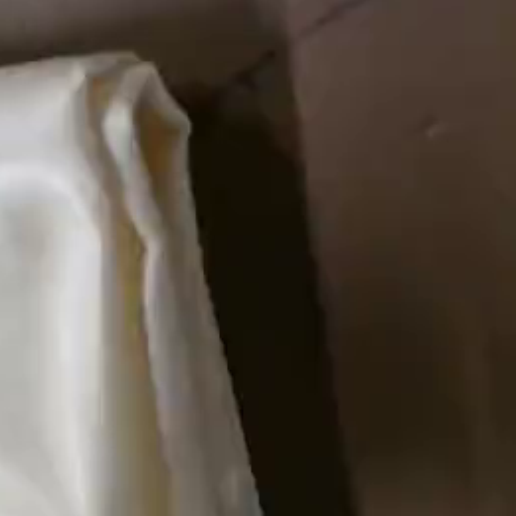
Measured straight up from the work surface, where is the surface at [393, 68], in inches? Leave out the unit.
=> 0.0
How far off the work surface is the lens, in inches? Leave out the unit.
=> 3.7
